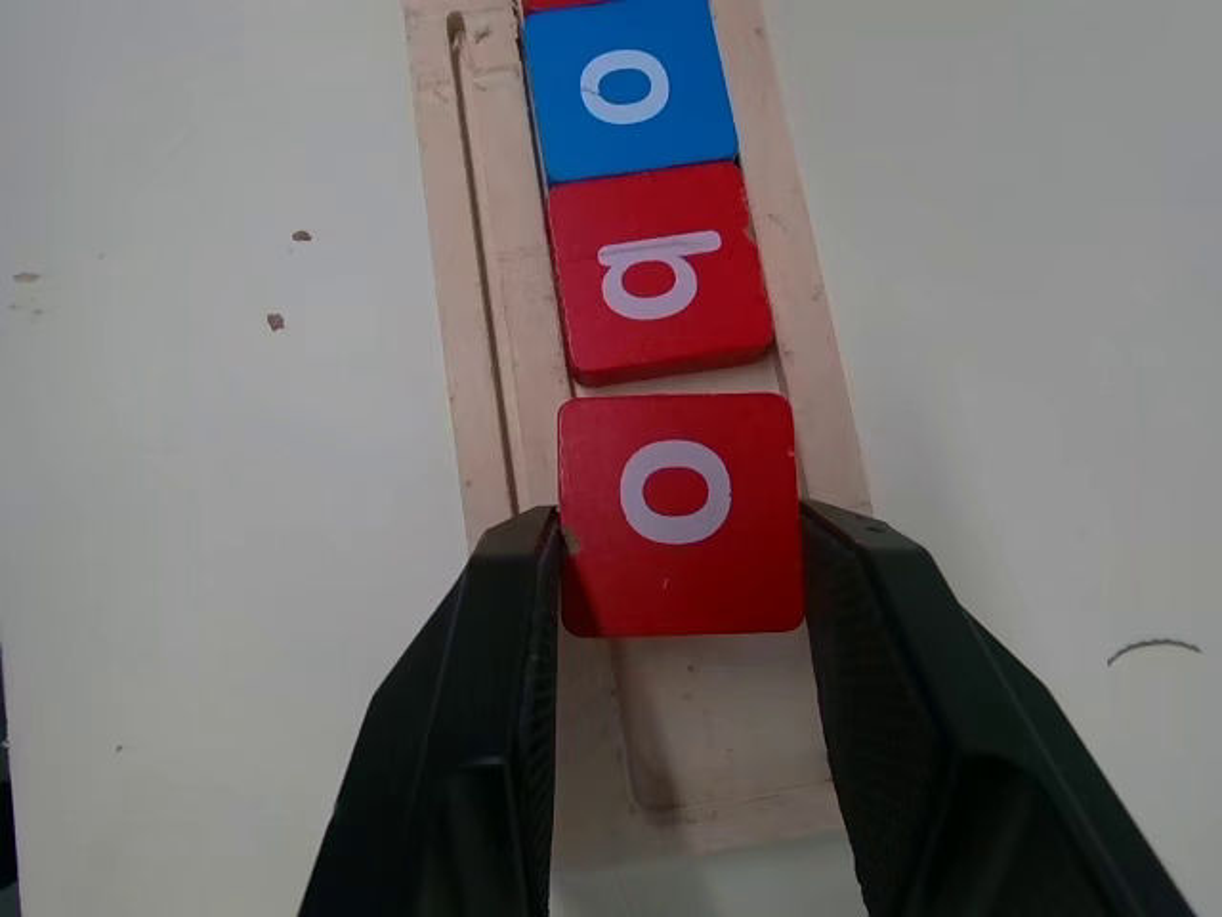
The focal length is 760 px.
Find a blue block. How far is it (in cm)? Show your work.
Pixel: (631, 123)
Opposite edges: (533, 102), (723, 71)
Apparent size = √((723 - 533)² + (102 - 71)²) = 193 px
True size ≈ 2.9 cm
Depth = focal length × true size / apparent size = 760 × 2.9 / 193 = 11.4 cm
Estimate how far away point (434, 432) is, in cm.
12.3
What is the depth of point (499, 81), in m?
0.122
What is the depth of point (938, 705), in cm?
6.2
